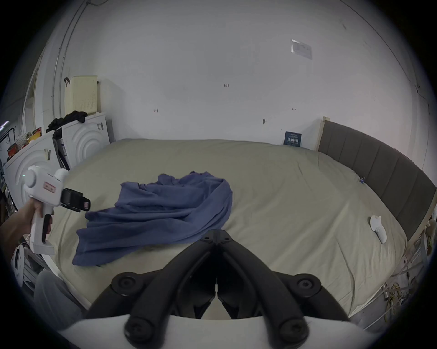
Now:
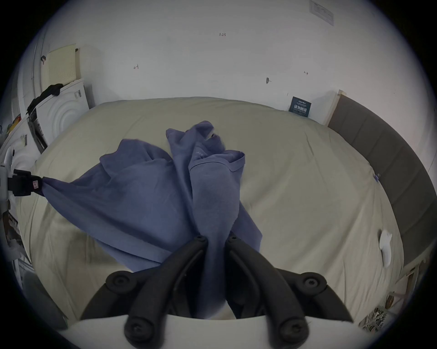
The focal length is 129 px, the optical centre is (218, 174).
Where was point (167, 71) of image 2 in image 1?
[183, 116]
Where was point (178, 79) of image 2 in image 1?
[192, 124]
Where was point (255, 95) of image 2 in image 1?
[255, 134]
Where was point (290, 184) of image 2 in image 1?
[286, 194]
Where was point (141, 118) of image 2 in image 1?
[171, 156]
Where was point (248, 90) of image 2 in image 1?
[249, 131]
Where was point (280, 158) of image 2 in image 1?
[278, 180]
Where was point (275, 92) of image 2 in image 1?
[270, 130]
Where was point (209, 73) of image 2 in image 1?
[217, 119]
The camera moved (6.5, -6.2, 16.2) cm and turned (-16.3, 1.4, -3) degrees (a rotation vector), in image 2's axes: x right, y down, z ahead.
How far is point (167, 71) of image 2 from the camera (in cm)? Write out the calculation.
In image 1: (183, 116)
Lens distortion: too large to triangulate
Depth ~ 67.8 cm
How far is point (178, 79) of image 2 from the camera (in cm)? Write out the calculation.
In image 1: (192, 124)
Lens distortion: too large to triangulate
Depth ~ 72.3 cm
